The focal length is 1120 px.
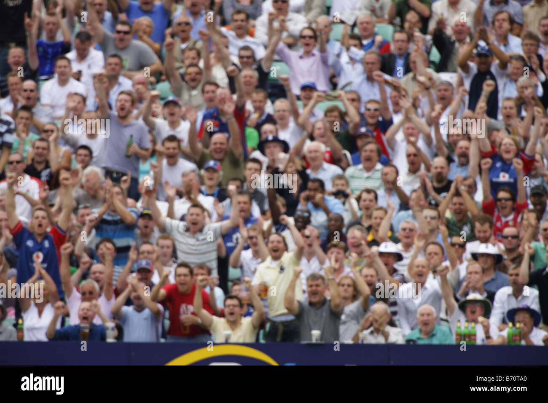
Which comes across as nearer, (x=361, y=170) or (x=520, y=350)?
(x=520, y=350)

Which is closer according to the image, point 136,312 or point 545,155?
point 136,312

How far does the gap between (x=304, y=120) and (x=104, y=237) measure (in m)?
3.19

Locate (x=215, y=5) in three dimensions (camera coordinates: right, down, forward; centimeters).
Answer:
(-84, -281, 1611)

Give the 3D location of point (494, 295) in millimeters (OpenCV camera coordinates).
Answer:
(2481, 1057, 12664)

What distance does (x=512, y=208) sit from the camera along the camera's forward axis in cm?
1393

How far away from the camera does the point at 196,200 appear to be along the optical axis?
45.0ft

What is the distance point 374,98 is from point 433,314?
14.8 ft

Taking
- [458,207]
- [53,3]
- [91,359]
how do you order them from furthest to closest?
[53,3] > [458,207] > [91,359]

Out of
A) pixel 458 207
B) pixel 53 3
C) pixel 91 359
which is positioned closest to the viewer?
pixel 91 359

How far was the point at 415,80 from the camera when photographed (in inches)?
623

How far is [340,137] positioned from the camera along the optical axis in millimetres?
15070

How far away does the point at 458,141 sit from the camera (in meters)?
14.7

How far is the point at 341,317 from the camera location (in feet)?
39.9

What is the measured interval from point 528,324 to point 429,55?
18.5 feet

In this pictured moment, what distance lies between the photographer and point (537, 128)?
47.4ft

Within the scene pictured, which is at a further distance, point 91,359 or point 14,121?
point 14,121

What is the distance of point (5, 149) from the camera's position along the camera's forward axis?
47.7 ft

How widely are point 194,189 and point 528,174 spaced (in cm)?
429

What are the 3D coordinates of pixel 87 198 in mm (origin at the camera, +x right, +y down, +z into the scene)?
(-2324, -39, 14008)

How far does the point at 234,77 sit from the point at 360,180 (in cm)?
231

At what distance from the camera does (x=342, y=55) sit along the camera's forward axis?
16.3 meters
